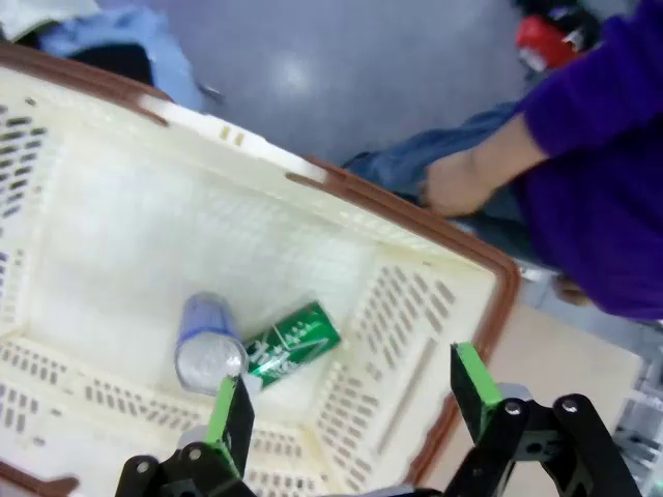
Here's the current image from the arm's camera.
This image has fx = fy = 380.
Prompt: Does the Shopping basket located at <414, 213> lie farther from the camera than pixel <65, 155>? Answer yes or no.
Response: No.

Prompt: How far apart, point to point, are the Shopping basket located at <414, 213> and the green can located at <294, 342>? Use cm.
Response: ~20.8 cm.

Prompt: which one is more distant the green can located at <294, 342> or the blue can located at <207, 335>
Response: The green can.

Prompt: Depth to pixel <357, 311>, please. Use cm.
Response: ~40.0 cm.

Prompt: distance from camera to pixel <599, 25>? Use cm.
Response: ~123.2 cm.

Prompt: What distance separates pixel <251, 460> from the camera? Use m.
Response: ~0.306 m.

